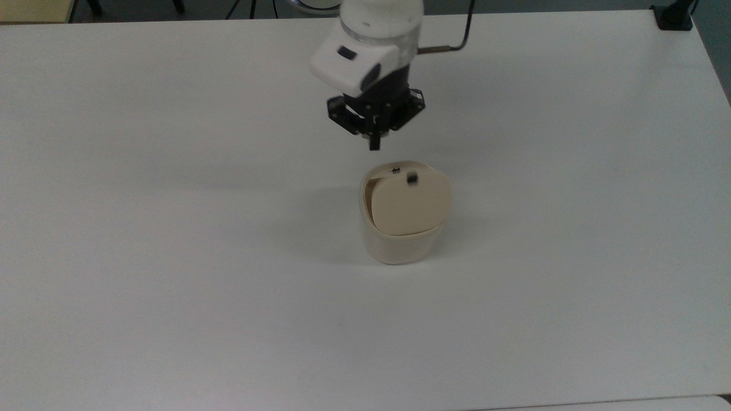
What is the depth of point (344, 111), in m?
0.65
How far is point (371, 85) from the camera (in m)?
0.58
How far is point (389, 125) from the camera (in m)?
0.68
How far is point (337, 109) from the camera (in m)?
0.64
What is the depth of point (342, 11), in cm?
51.8
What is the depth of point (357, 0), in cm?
48.7
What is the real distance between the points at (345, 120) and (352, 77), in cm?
14.9
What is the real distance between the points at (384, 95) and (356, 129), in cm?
9.4
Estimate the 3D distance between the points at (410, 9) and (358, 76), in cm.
8.2
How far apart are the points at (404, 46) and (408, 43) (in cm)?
0.6
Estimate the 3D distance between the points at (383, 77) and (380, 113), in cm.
9.0
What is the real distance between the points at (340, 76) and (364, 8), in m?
0.07
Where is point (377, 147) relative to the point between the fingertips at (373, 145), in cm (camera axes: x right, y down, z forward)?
0.5, 0.5, -1.2
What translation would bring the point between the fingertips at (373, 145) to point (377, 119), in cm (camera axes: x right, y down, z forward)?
0.5, -3.2, -3.5
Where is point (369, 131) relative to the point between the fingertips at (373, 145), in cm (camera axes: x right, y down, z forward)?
-0.7, -1.3, -4.7
